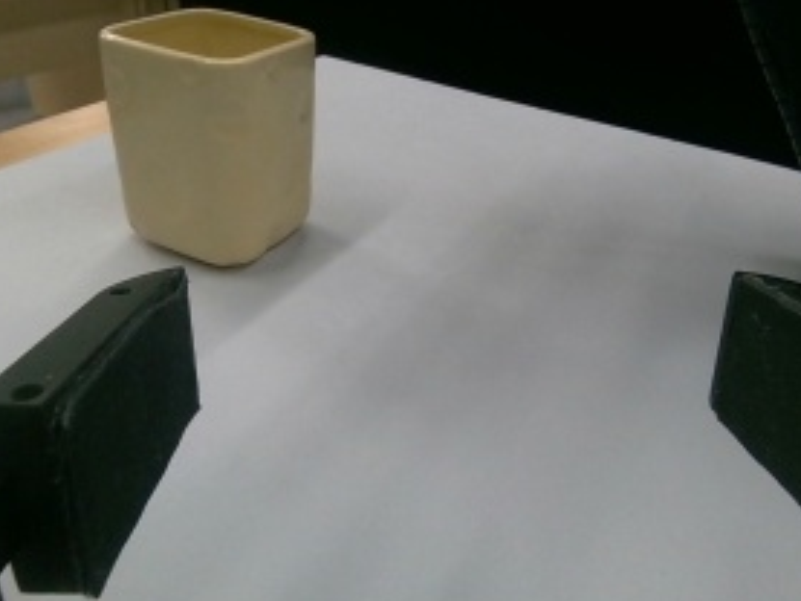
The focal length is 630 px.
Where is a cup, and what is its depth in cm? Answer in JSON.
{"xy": [203, 67], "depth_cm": 26.9}
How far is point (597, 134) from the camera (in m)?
0.548
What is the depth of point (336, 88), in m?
0.589
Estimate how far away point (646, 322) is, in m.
0.329
